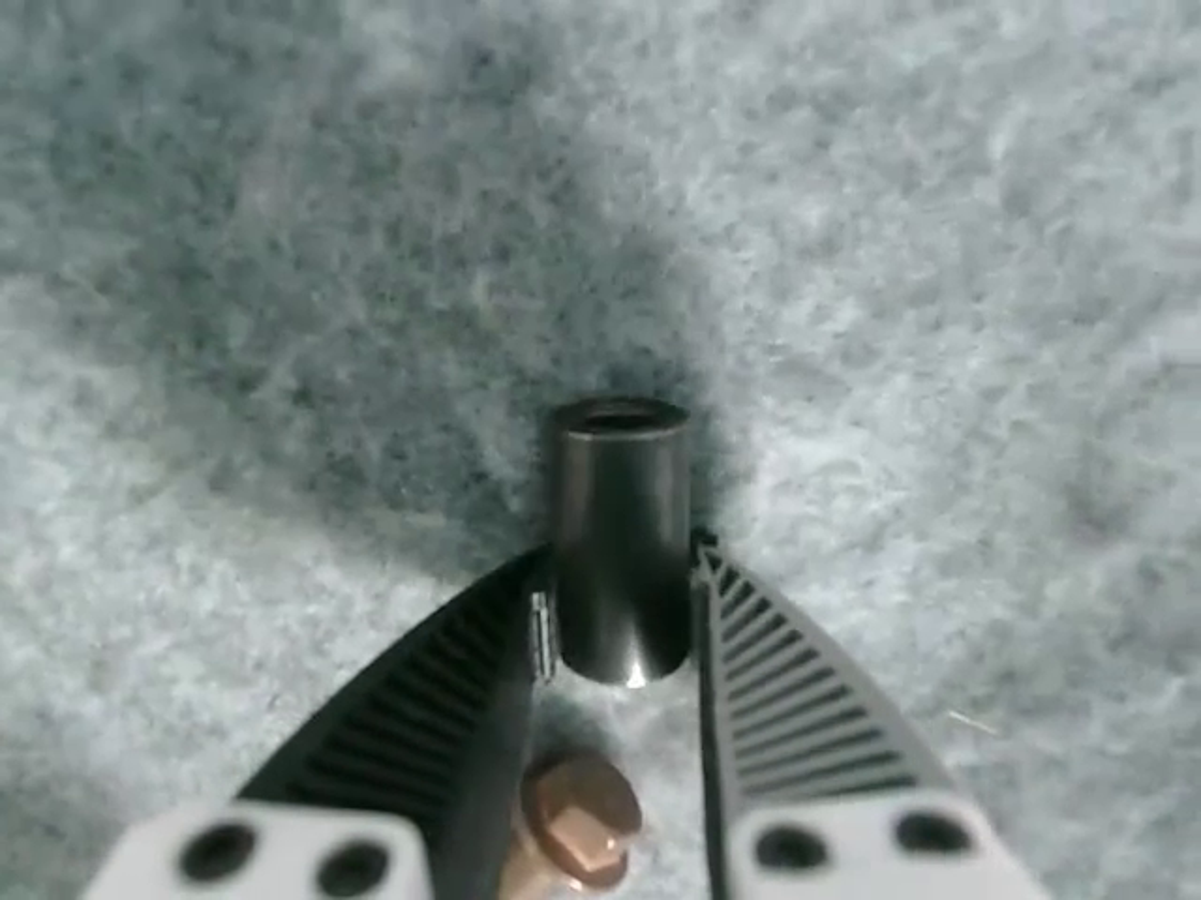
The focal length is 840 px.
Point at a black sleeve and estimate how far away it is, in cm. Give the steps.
Position in the image: (620, 509)
Edge pixels: (618, 396), (618, 685)
Size in the image = 685 - 396 = 289 px
True size ~ 3.7 cm
Distance = focal length * true size / size in the image = 840 * 3.7 / 289 = 10.8 cm
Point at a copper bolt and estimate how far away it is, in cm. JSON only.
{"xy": [577, 825], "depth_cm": 11.9}
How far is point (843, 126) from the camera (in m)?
0.10
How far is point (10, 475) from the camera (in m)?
0.11
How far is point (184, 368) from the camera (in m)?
0.11
